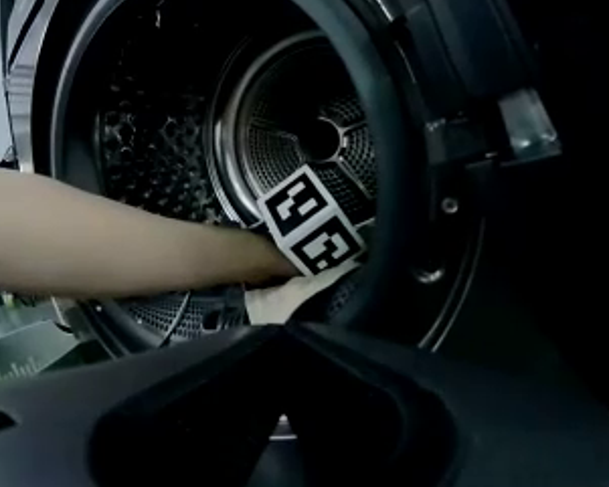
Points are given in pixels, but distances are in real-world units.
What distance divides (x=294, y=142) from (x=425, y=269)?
1.833ft

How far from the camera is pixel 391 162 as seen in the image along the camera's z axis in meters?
0.169

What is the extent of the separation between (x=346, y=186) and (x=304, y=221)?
0.417 metres

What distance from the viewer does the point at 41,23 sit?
220 millimetres

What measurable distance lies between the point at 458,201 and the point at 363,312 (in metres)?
0.097

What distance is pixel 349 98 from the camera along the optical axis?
1.985 ft

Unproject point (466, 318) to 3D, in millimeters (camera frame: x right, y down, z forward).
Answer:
(97, 48, 183)

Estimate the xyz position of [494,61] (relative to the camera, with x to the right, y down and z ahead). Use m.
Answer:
(0.071, -0.061, 0.089)

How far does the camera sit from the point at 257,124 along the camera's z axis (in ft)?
2.244

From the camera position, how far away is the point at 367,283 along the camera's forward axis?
0.205m

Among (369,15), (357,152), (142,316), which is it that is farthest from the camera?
(357,152)

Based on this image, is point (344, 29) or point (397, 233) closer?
point (344, 29)

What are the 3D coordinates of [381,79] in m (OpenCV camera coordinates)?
(0.044, -0.088, 0.152)

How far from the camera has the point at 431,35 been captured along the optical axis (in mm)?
100

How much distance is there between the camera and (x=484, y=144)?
0.378 ft

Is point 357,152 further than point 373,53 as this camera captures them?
Yes

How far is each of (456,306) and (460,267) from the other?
0.080 feet

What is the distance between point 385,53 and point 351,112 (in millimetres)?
501

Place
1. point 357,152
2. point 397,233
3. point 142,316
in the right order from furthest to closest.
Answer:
point 357,152, point 142,316, point 397,233

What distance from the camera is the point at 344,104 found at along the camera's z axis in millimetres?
613

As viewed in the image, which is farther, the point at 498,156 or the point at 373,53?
the point at 373,53

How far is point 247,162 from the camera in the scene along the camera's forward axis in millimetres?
713

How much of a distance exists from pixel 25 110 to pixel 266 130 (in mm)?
499
